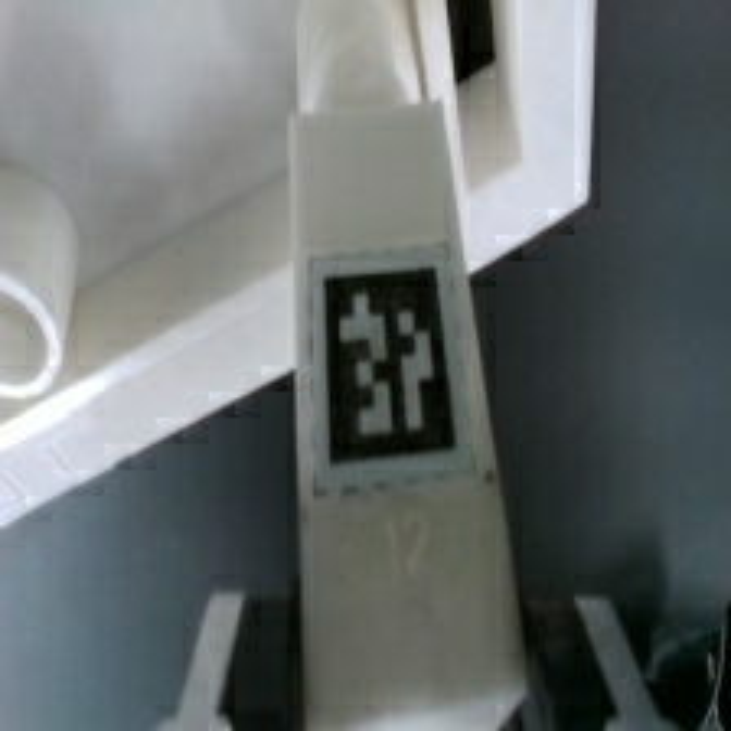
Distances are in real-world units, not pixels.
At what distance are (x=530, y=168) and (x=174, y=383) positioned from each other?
0.119 m

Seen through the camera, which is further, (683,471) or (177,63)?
(683,471)

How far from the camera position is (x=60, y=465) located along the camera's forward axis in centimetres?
18.0

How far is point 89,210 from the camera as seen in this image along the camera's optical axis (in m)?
0.165

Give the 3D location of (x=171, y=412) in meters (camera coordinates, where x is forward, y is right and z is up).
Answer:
(0.176, -0.068, -0.010)

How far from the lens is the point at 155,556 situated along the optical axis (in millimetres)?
269

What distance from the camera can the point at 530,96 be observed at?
0.140 m

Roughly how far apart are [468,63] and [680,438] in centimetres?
20.5

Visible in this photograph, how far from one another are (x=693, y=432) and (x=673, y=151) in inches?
5.20

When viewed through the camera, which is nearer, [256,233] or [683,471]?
[256,233]

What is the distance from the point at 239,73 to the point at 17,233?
0.231 ft

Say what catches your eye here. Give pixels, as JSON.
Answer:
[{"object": "held leg", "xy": [393, 393]}]

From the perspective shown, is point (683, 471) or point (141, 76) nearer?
point (141, 76)

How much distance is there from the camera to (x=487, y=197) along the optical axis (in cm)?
15.3

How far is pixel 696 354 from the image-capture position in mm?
255

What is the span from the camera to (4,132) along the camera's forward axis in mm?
150

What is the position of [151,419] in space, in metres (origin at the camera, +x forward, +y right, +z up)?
(0.176, -0.075, -0.011)

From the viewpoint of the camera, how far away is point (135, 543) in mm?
262
